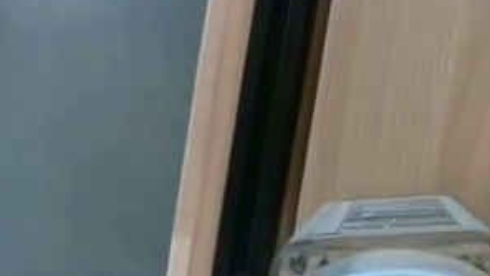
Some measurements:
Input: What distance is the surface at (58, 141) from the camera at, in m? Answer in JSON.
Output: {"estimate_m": 1.175}
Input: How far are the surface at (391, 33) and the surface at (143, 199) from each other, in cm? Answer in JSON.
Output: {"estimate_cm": 100.5}
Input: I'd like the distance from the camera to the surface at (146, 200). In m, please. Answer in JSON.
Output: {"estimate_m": 1.125}
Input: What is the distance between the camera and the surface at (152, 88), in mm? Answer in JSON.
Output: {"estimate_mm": 1121}
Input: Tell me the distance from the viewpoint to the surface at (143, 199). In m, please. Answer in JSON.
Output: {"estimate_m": 1.126}
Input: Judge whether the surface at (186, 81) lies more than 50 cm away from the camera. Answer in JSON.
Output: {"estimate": true}
